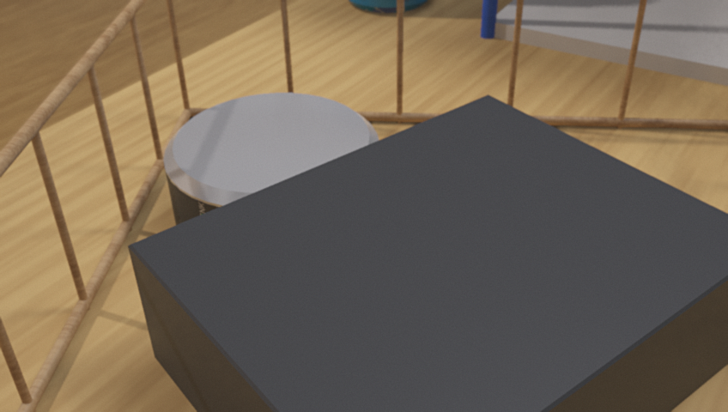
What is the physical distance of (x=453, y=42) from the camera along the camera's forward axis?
46.9 centimetres

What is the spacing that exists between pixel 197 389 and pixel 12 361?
0.055 m

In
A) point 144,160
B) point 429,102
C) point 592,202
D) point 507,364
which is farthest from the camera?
point 429,102

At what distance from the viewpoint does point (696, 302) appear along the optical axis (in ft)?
0.697

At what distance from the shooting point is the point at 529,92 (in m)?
0.416

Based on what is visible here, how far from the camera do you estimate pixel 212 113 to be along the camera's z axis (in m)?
0.330

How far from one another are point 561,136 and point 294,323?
129 mm

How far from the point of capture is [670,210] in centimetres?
24.5

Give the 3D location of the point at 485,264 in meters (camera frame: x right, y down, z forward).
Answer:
(0.034, 0.017, 0.226)

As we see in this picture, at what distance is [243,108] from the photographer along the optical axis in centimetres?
33.3

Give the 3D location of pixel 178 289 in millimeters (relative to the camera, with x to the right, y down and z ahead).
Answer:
(-51, 23, 219)

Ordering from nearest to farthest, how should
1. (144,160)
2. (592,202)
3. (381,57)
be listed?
(592,202) < (144,160) < (381,57)

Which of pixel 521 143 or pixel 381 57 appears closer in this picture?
pixel 521 143

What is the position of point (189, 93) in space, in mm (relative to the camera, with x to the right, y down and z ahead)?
(-93, -59, 421)

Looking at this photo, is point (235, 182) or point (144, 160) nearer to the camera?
point (235, 182)

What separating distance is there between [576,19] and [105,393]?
34.5cm

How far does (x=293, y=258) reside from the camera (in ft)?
0.753

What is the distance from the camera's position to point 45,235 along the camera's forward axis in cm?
32.2

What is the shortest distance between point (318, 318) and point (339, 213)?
0.155 ft

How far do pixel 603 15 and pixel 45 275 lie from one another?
34.5 centimetres

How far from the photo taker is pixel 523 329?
0.671 feet

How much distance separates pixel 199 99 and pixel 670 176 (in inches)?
9.23

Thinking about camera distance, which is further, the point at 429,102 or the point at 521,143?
the point at 429,102
